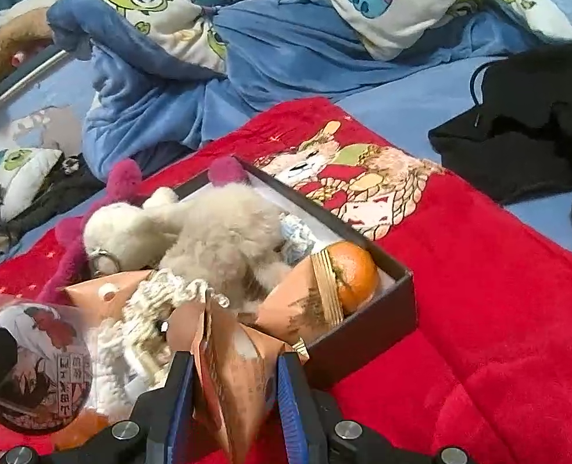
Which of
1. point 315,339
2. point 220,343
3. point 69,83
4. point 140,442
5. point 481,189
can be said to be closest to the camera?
point 140,442

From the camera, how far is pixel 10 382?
0.324ft

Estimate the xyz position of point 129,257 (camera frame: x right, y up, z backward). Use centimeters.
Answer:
(-9.9, -1.5, -21.3)

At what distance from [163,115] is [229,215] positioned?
649mm

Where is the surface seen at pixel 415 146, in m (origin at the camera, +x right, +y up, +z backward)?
(0.147, 0.099, -0.380)

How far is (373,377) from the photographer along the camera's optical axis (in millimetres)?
164

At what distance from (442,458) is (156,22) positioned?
0.806m

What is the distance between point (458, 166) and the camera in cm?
30.0

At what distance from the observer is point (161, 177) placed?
0.616m

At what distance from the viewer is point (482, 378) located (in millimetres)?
134

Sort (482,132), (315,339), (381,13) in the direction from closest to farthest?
1. (315,339)
2. (482,132)
3. (381,13)

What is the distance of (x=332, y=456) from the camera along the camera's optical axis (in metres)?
0.069

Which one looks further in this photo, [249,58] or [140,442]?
[249,58]

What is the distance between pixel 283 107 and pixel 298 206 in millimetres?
399

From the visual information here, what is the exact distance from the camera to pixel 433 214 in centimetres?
23.8

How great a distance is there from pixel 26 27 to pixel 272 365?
4.556 feet

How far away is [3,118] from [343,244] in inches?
57.17

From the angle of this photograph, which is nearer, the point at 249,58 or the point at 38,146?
the point at 249,58

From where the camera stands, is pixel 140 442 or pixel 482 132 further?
pixel 482 132

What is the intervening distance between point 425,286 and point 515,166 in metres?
0.159

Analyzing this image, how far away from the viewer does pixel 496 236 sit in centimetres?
19.9

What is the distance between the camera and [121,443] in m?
0.063

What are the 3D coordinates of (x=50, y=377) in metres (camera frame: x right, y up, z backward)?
(-0.098, -0.060, -0.117)
